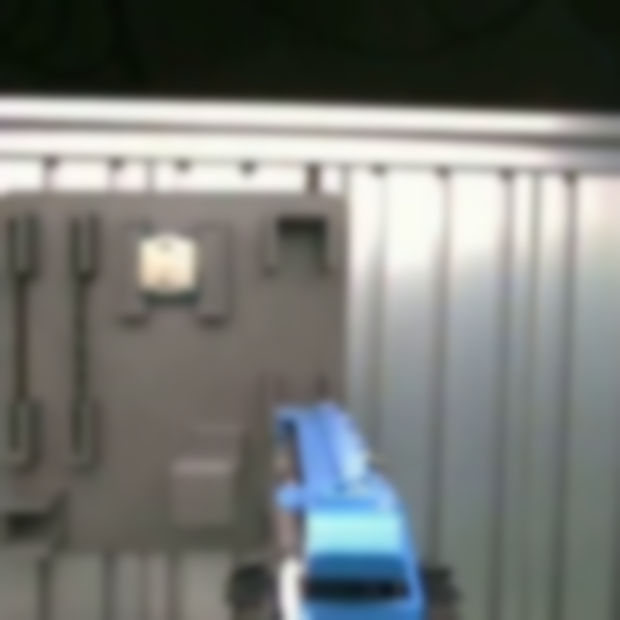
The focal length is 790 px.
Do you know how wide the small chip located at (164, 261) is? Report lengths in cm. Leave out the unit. 3.5
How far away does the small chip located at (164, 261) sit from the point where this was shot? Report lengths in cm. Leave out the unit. 45.9
